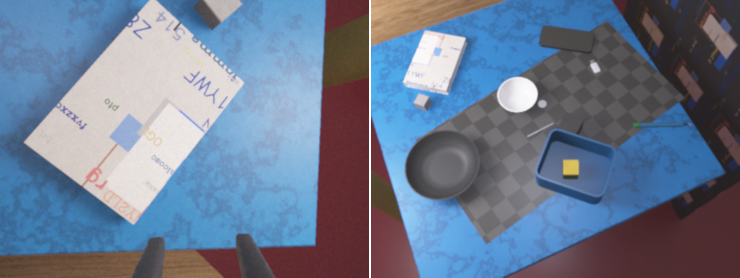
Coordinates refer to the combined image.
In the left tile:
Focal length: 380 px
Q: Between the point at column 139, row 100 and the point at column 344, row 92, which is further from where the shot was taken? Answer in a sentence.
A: Of the point at column 344, row 92 and the point at column 139, row 100, the one with the larger depth is the point at column 344, row 92.
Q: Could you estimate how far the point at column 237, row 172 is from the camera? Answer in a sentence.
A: From the viewpoint of this photo, the point at column 237, row 172 is 400 millimeters away.
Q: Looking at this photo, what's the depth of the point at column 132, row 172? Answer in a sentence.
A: The point at column 132, row 172 lies at roughly 350 millimeters from the camera.
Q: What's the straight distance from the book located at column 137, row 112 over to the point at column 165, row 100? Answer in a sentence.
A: The book located at column 137, row 112 and the point at column 165, row 100 sit about 28 millimeters from each other.
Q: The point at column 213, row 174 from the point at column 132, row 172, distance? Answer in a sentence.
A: The estimated distance from the point at column 132, row 172 to the point at column 213, row 174 is 90 millimeters.
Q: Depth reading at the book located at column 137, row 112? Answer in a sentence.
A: The distance between the lens and the book located at column 137, row 112 is 352 millimeters.
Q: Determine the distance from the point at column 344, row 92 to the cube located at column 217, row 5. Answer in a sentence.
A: A straight line from the point at column 344, row 92 to the cube located at column 217, row 5 would be 1228 millimeters long.
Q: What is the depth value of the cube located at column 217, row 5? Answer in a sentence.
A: The cube located at column 217, row 5 appears at a camera distance of 365 millimeters.
